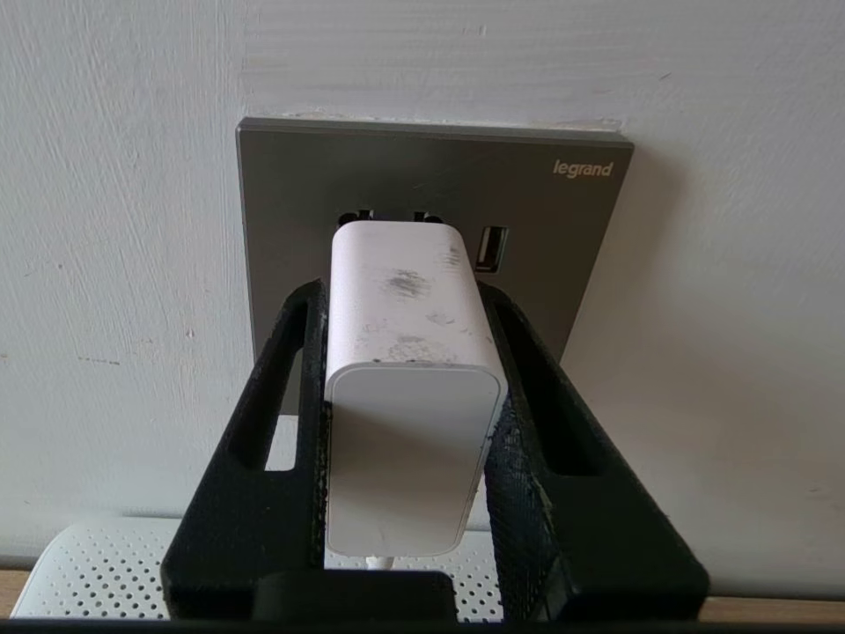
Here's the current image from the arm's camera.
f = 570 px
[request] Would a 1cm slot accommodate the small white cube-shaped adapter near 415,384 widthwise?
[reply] No.
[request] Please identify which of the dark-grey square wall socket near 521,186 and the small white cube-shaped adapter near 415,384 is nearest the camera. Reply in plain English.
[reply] Of the dark-grey square wall socket near 521,186 and the small white cube-shaped adapter near 415,384, the lower depth value goes to the small white cube-shaped adapter.
